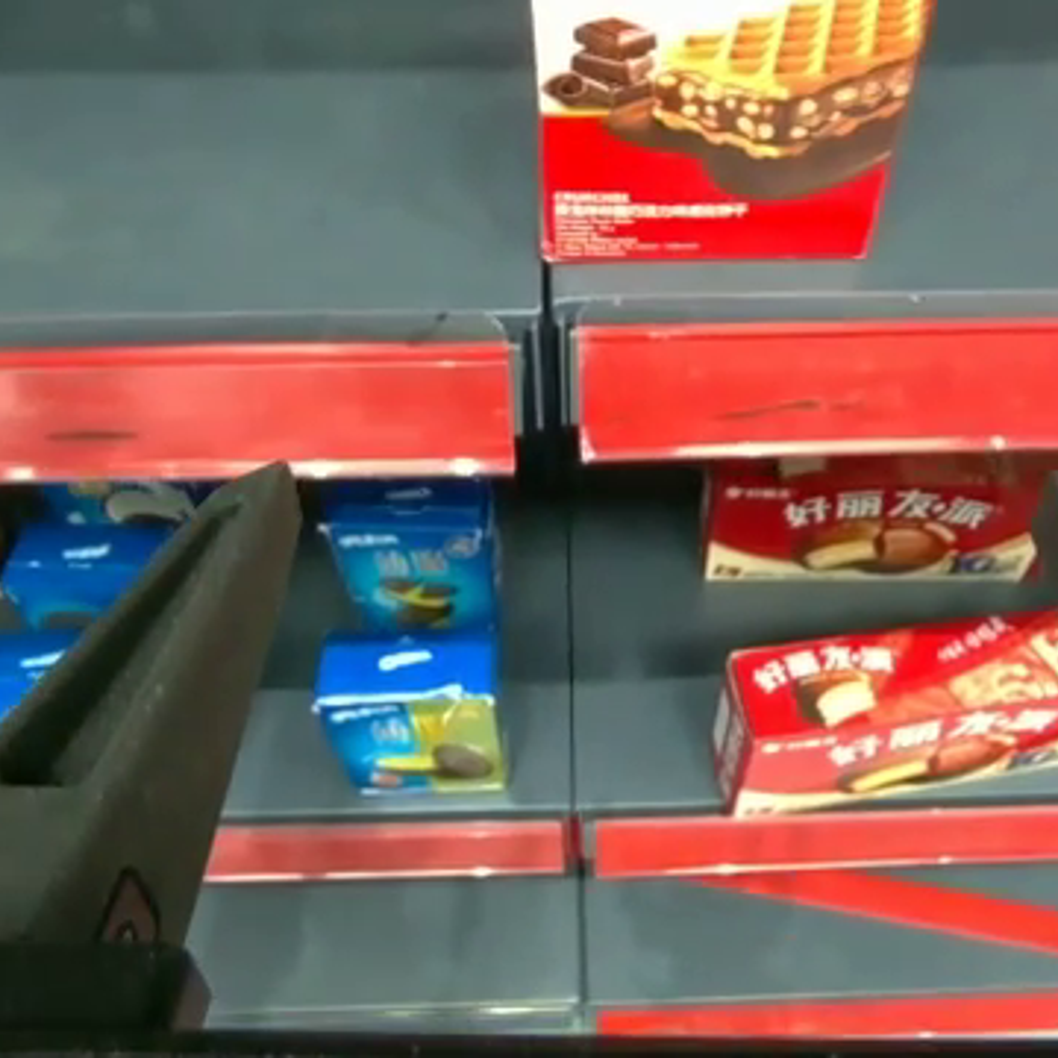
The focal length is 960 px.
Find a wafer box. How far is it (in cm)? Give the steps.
Pixel: (721, 101)
Endpoints: (542, 130), (900, 130)
Apparent size = 900 - 542 = 358 px
True size ≈ 8.8 cm
Depth = focal length × true size / apparent size = 960 × 8.8 / 358 = 23.6 cm
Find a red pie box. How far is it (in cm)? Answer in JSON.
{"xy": [874, 715], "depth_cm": 49.2}
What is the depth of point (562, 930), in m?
0.835
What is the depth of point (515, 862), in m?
0.580
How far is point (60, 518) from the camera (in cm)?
55.2
